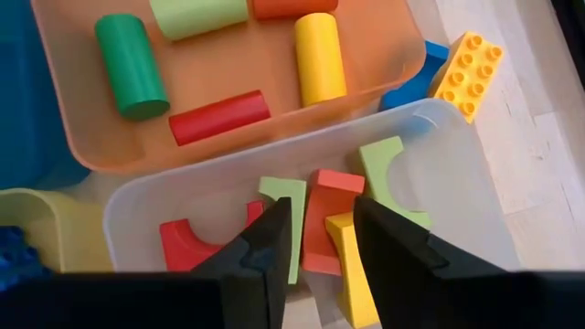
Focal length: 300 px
the yellow brick at (463, 78) lateral displacement from the gripper axis (cm) ... 10.9 right
fingertip-to-small green plastic block at (277, 187) lateral offset (cm) ... 1.9 left
Camera frame vertical offset sign from the gripper's centerline for the orange tray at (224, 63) ... up
the orange tray side relative to gripper (left/right) ... left
the orange tray depth along approach from the jaw tips (cm) ... 13.3
